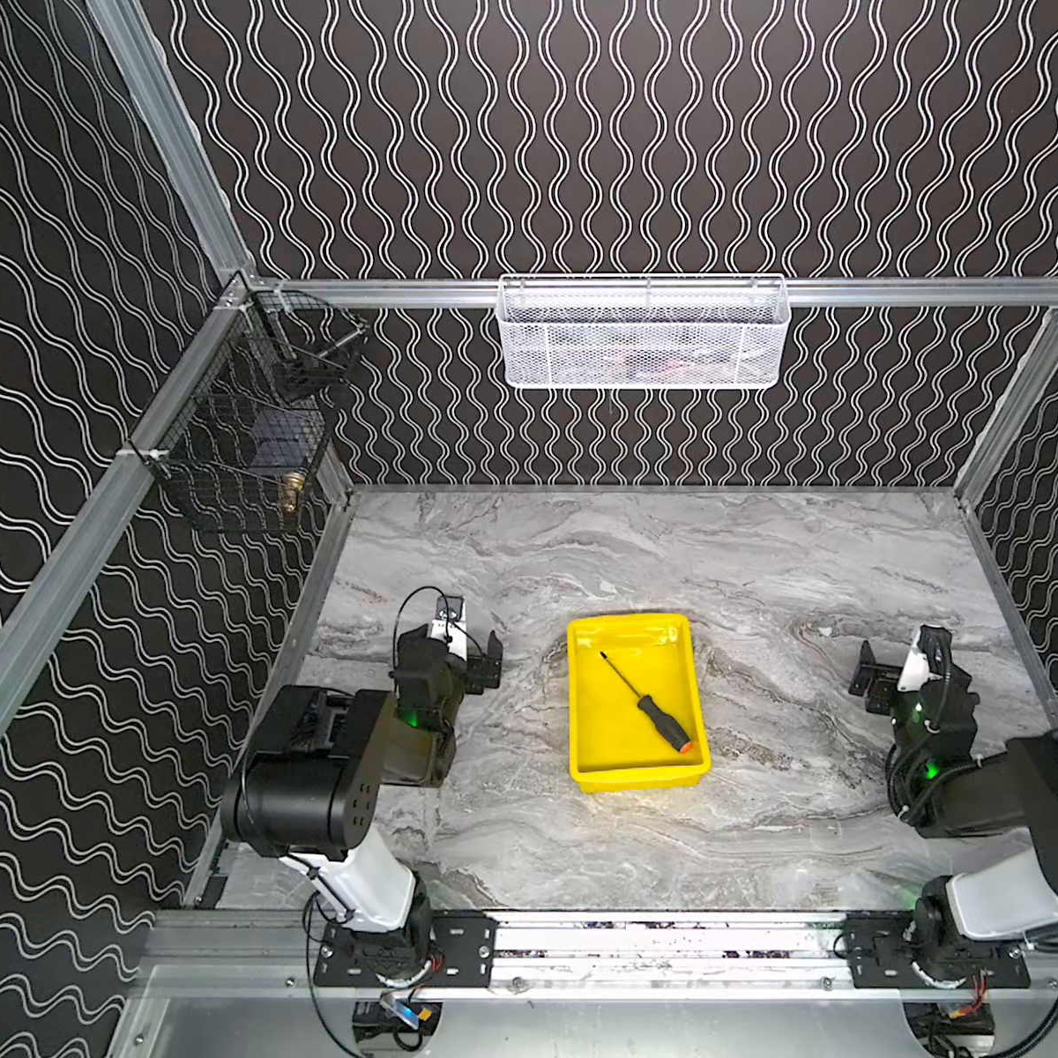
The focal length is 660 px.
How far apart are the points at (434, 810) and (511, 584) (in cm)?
37.6
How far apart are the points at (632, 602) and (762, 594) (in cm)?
21.5
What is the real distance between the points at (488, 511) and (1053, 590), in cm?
94.1
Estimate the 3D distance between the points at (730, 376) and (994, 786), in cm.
59.6
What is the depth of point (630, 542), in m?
1.157
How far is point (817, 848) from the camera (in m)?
0.836
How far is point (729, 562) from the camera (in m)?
1.129
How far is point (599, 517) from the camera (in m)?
1.193
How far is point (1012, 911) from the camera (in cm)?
57.1
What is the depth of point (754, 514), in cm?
120.2
